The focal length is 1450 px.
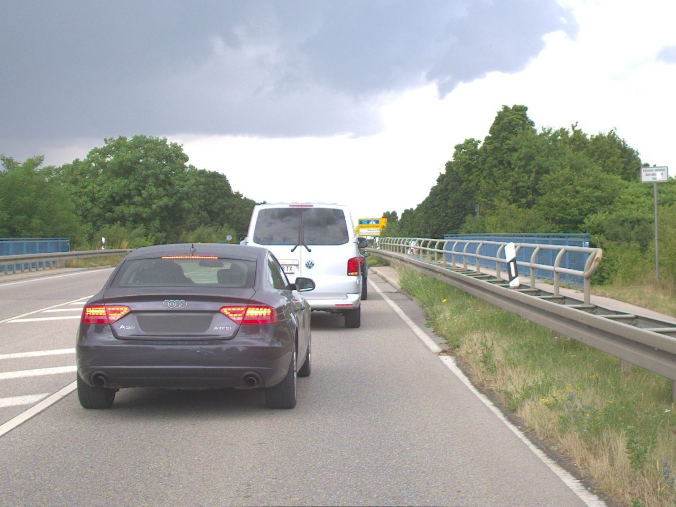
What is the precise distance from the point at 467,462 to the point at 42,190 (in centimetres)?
5510

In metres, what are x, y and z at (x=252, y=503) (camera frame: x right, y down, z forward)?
(-0.47, 1.36, 7.94)

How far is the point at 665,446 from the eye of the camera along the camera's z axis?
28.8ft

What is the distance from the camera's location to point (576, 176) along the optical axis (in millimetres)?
65779

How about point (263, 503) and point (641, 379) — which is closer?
point (263, 503)

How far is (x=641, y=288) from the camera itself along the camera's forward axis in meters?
30.0

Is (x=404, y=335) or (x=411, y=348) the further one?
(x=404, y=335)

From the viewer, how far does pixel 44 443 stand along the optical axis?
1033 centimetres

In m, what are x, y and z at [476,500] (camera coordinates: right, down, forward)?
(0.77, 1.36, 8.04)

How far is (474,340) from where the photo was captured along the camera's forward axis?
18.1m

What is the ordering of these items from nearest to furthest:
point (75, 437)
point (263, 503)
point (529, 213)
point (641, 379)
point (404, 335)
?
point (263, 503), point (75, 437), point (641, 379), point (404, 335), point (529, 213)

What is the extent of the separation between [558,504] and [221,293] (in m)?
4.17

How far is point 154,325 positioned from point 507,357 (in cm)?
471

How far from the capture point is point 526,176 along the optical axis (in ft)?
220

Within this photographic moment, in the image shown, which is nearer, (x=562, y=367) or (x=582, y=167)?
(x=562, y=367)

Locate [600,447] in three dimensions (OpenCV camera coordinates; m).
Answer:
(1.68, 1.24, 9.30)

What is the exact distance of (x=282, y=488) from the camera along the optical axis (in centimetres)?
846

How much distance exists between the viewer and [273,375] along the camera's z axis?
37.3 feet

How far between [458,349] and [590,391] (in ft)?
24.0

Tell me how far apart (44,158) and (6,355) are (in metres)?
50.4

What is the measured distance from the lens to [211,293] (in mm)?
11399

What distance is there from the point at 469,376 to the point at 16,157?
5375 cm

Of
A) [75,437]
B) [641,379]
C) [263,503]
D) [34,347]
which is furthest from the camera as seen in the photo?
[34,347]
